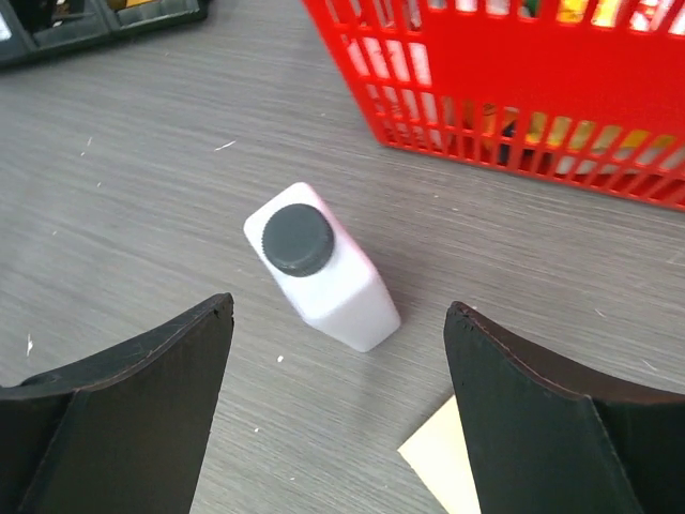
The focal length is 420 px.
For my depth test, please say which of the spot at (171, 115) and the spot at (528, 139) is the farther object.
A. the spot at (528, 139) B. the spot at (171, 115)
B. the spot at (171, 115)
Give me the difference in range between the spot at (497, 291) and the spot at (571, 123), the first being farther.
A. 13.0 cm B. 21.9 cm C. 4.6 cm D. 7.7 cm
D. 7.7 cm
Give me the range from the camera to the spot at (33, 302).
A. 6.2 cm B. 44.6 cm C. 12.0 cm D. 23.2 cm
B. 44.6 cm
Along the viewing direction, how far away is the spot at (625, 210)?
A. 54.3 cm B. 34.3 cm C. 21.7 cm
B. 34.3 cm
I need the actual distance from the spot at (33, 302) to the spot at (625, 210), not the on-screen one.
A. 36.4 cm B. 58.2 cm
B. 58.2 cm
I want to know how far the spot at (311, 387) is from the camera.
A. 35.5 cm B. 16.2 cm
A. 35.5 cm
